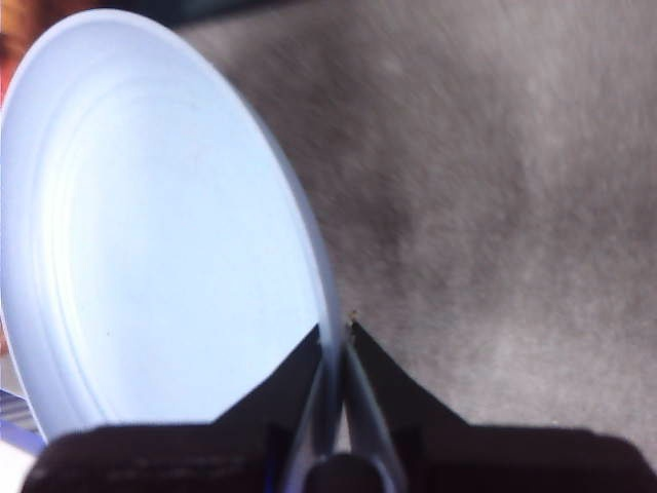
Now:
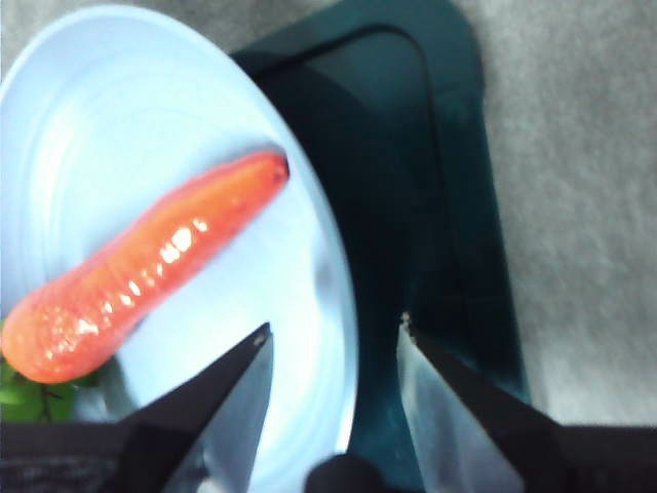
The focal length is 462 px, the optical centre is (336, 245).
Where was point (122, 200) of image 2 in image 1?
out of view
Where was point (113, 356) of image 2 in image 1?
out of view
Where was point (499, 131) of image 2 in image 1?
out of view
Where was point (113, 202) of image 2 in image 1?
out of view
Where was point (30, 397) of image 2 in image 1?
out of view
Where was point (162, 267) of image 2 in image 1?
out of view
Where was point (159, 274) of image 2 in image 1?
out of view
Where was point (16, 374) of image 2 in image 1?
out of view
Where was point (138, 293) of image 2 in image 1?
out of view
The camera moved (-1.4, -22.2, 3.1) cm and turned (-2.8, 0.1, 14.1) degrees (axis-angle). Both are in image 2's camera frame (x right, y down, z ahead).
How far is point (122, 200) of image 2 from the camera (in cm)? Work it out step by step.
Same point in image 1: out of view, so can't triangulate
Depth by eye ≈ 18.5 cm
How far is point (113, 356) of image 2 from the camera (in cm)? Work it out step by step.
Same point in image 1: out of view, so can't triangulate
Depth by eye ≈ 20.6 cm
